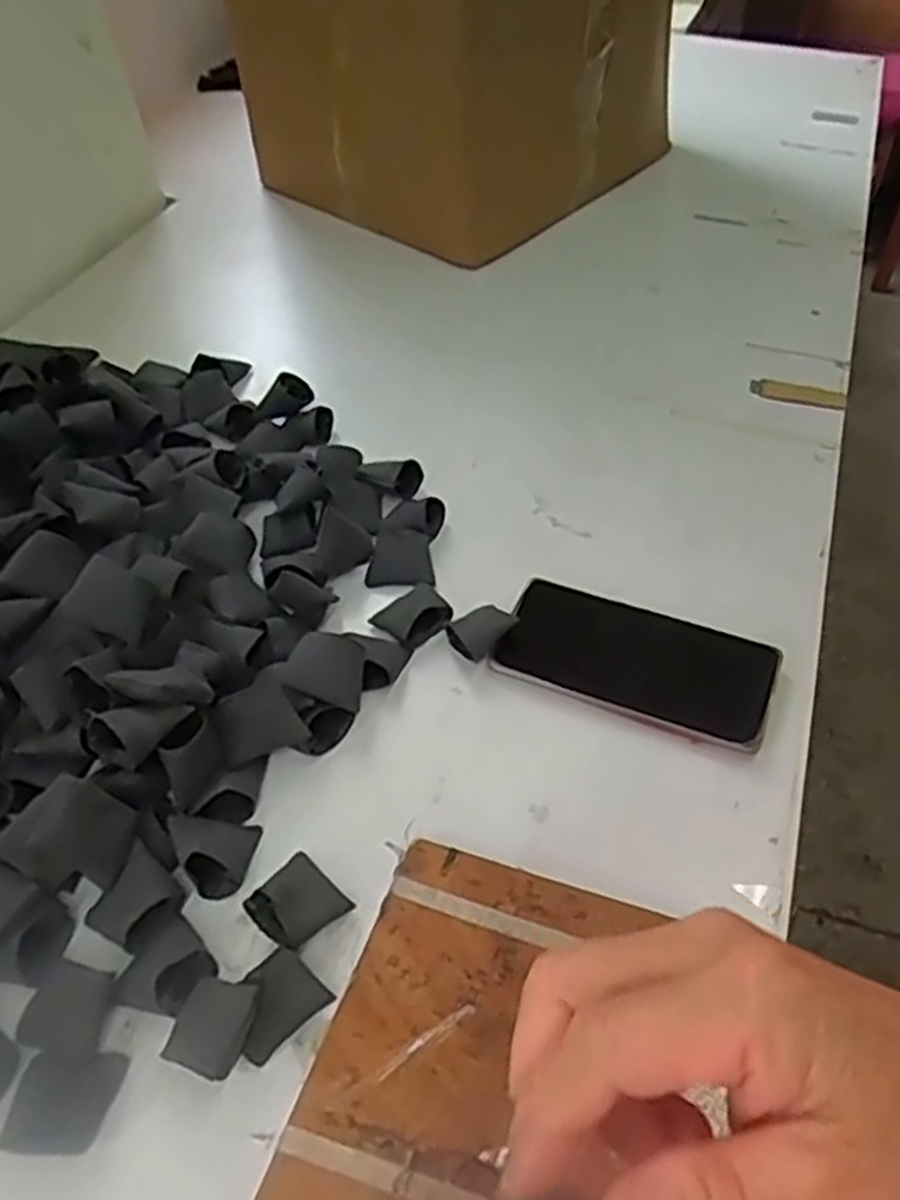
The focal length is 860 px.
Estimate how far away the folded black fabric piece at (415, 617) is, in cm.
52.8
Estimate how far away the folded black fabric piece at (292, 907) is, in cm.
40.9
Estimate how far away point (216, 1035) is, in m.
0.356
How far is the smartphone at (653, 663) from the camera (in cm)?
51.5
